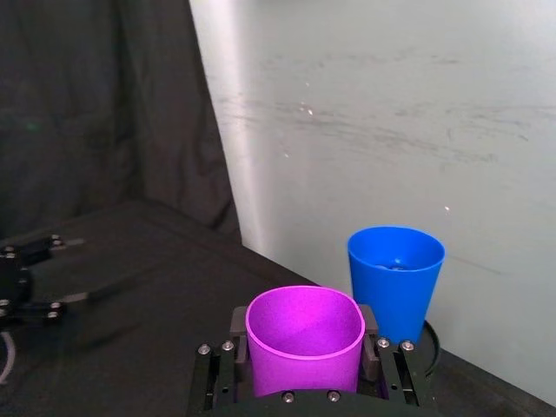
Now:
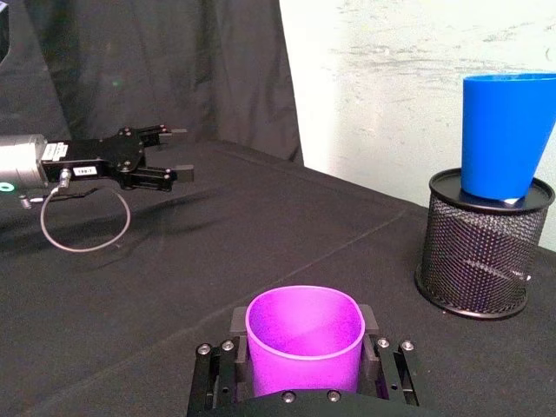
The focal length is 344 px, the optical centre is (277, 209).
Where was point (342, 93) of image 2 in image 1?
[272, 145]
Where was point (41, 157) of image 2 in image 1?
out of view
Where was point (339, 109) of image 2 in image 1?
[270, 161]
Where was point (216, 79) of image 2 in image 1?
[139, 136]
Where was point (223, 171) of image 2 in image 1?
[143, 248]
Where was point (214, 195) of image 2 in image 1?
[128, 287]
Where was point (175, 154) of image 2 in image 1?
[93, 221]
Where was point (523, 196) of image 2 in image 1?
hidden
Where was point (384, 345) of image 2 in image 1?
on the gripper
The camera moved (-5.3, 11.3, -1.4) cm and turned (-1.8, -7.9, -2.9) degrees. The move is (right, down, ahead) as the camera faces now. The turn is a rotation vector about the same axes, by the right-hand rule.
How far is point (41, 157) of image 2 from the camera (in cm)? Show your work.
In image 1: out of view, so can't triangulate
Depth ≈ 34.4 cm
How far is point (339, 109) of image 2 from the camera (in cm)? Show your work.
In image 1: (270, 161)
Lens distortion: small
Corrected for the turn = (270, 161) rotated by (1.8, 7.9, 2.9) degrees = (320, 150)
Disparity in y = 150 - 109 = 41 px
Pixels from centre = 150 - 209 = -59 px
Depth = (focal length * move down - pixels from centre * move ahead) / disparity = (344 * 11.3 - (-59) * (-1.4)) / 41 = (3887.2 - 82.6) / 41 = 3804.6 / 41 = 92.8 cm
